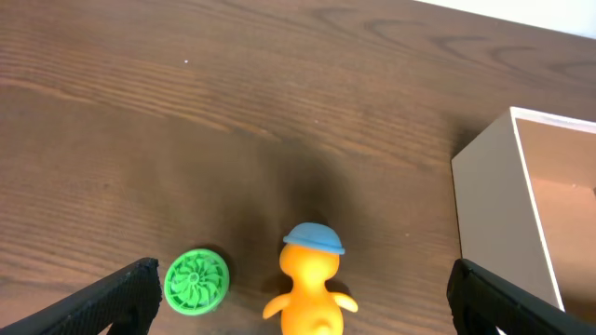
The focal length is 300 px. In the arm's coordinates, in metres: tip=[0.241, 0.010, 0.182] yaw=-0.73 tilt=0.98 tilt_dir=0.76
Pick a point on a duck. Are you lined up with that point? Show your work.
Duck: at (309, 306)
Spot straight below the gripper: (270, 314)
Offset right in the picture ≈ 0.029 m
Offset up in the picture ≈ 0.005 m
Picture right, in the arm's axes = (cos(yaw), sin(yaw)) = (cos(-0.73), sin(-0.73)) = (0.745, -0.667)
Picture up, in the arm's axes = (-sin(yaw), cos(yaw)) = (0.667, 0.745)
Move = offset right × picture right + offset up × picture up = 0.029 × (0.745, -0.667) + 0.005 × (0.667, 0.745) = (0.025, -0.016) m
Goal = tip + move = (0.241, 0.010) + (0.025, -0.016) = (0.266, -0.006) m
Distance to move = √(0.025² + (-0.016)²) = 0.030 m
Lined up (within 0.02 m)? 0.030 ≥ 0.02, so no
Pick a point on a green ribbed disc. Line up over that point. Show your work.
Green ribbed disc: at (197, 277)
Spot straight below the gripper: (270, 314)
Offset right in the picture ≈ -0.061 m
Offset up in the picture ≈ 0.026 m
Picture right, in the arm's axes = (cos(yaw), sin(yaw)) = (cos(-0.73), sin(-0.73)) = (0.745, -0.667)
Picture up, in the arm's axes = (-sin(yaw), cos(yaw)) = (0.667, 0.745)
Move = offset right × picture right + offset up × picture up = -0.061 × (0.745, -0.667) + 0.026 × (0.667, 0.745) = (-0.028, 0.060) m
Goal = tip + move = (0.241, 0.010) + (-0.028, 0.060) = (0.213, 0.070) m
Distance to move = √((-0.028)² + 0.060²) = 0.066 m
Lined up before moving (within 0.02 m)? 0.066 ≥ 0.02, so no
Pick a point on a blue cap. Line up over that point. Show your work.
Blue cap: at (311, 235)
Spot straight below the gripper: (270, 314)
Offset right in the picture ≈ 0.030 m
Offset up in the picture ≈ 0.059 m
Picture right, in the arm's axes = (cos(yaw), sin(yaw)) = (cos(-0.73), sin(-0.73)) = (0.745, -0.667)
Picture up, in the arm's axes = (-sin(yaw), cos(yaw)) = (0.667, 0.745)
Move = offset right × picture right + offset up × picture up = 0.030 × (0.745, -0.667) + 0.059 × (0.667, 0.745) = (0.062, 0.024) m
Goal = tip + move = (0.241, 0.010) + (0.062, 0.024) = (0.303, 0.034) m
Distance to move = √(0.062² + 0.024²) = 0.066 m
Lined up before moving (within 0.02 m)? 0.066 ≥ 0.02, so no
